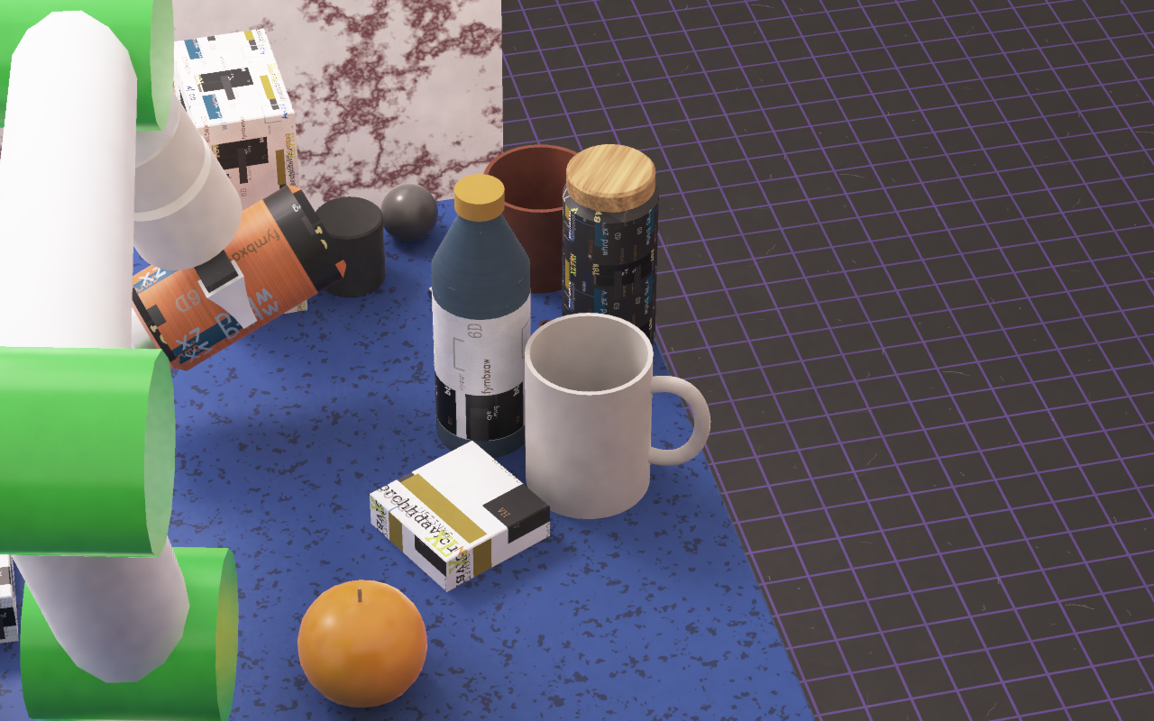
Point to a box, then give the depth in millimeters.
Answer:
(460, 515), 1857 millimeters

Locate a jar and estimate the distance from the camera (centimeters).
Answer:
(270, 269), 188.1 centimeters

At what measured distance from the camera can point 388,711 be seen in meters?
1.768

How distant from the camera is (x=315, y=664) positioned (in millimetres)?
1737

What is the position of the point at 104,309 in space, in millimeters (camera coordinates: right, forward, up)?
(-214, 1394, 23)

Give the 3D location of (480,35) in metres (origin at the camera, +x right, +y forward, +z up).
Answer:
(-0.077, 2.467, 0.260)

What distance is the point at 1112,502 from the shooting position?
282.0 cm

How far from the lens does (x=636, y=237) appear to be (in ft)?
6.353

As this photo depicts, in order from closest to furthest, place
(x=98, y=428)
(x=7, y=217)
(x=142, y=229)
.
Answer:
1. (x=98, y=428)
2. (x=7, y=217)
3. (x=142, y=229)

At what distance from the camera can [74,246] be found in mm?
1430

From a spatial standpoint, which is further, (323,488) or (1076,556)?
(1076,556)

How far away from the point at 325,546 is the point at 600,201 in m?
0.274

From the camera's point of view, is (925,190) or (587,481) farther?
(925,190)

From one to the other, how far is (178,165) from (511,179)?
34.8cm

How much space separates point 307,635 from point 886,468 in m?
1.197

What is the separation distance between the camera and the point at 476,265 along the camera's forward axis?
1.846 meters

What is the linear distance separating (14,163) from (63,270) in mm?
137

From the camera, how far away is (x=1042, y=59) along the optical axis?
336.8cm

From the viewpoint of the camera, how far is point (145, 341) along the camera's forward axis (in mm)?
1878
